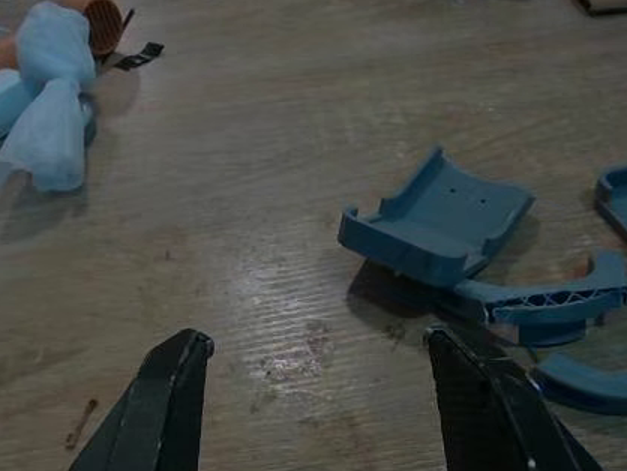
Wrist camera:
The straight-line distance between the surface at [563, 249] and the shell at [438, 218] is 0.049 m.
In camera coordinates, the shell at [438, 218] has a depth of 0.254 m.
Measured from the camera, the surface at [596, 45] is 0.373 m away.
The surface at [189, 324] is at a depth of 0.224 m.
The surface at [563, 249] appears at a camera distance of 0.242 m.
